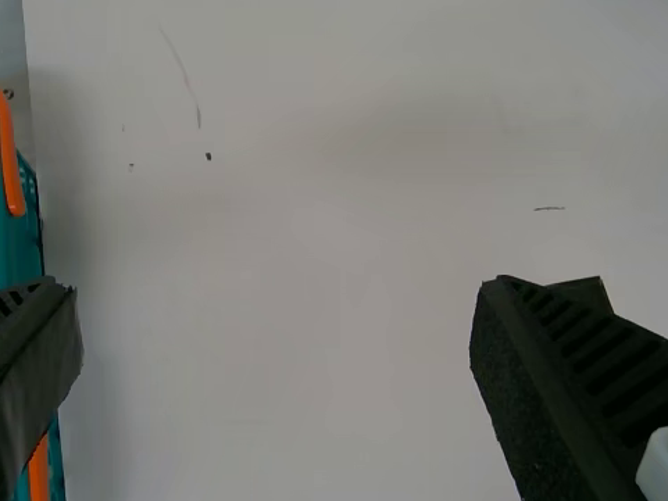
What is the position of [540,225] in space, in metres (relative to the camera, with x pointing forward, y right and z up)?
(0.401, 0.151, 0.018)

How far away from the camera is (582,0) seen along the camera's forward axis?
46.3cm

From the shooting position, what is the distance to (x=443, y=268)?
1.271 ft

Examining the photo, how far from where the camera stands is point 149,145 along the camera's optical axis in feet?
1.325

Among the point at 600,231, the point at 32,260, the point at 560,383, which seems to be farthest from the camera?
the point at 600,231

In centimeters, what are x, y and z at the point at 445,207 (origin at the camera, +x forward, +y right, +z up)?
(40.1, 8.1, 3.2)

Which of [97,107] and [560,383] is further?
[97,107]

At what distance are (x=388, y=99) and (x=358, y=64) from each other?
0.039 m

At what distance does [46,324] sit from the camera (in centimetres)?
9.5

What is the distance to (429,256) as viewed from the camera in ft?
1.279

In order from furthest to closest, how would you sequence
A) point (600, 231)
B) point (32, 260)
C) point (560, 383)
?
point (600, 231) > point (32, 260) > point (560, 383)

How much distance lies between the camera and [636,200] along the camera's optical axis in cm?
41.2

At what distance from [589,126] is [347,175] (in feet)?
0.641

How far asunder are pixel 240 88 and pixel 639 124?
0.315 m

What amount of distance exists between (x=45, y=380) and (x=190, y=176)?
31.8 centimetres

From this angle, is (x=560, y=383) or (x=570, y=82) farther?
(x=570, y=82)

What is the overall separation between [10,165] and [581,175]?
0.398 meters

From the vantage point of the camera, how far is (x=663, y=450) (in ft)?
0.217

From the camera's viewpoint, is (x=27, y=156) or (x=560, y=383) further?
(x=27, y=156)

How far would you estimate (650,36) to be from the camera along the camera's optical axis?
455mm

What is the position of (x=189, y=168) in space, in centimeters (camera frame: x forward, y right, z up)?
(40.0, -10.8, 6.1)

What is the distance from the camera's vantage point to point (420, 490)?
343 millimetres

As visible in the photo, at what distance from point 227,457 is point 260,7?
0.349 meters
